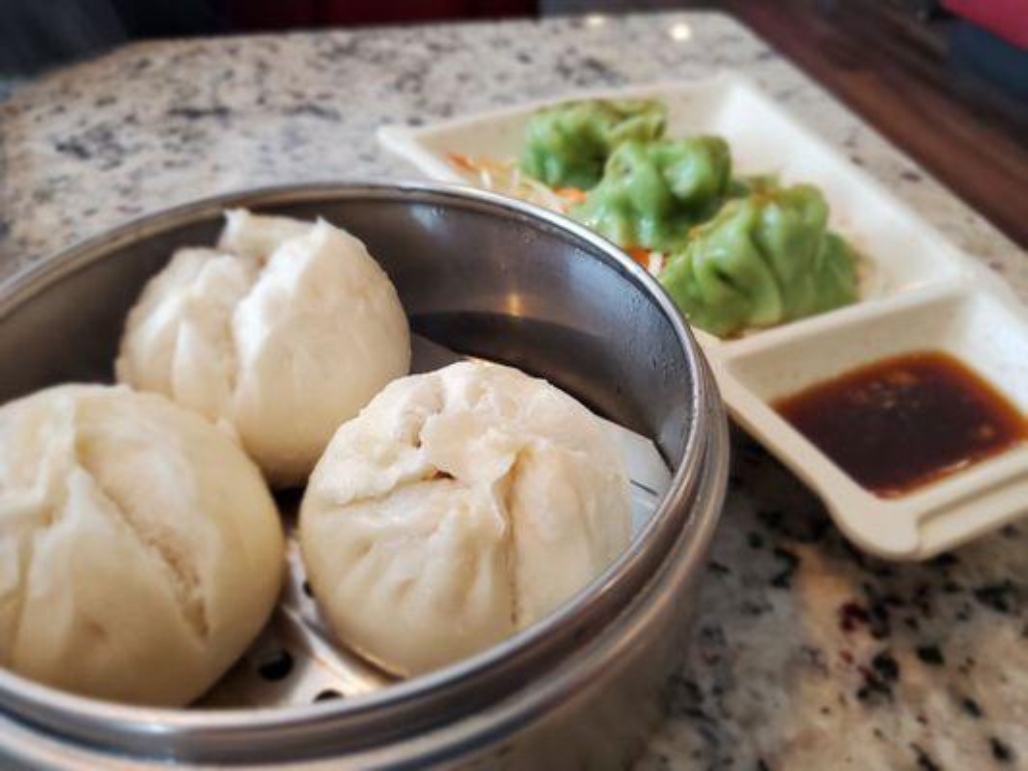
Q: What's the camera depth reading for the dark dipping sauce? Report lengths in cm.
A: 41.2
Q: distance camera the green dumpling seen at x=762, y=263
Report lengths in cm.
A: 43.7
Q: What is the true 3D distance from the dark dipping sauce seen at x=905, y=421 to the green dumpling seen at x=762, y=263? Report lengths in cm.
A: 6.4
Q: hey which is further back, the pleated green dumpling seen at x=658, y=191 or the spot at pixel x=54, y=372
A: pleated green dumpling seen at x=658, y=191
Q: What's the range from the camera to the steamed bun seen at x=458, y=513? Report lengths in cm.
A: 32.1
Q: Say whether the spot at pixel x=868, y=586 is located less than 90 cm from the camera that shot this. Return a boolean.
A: true
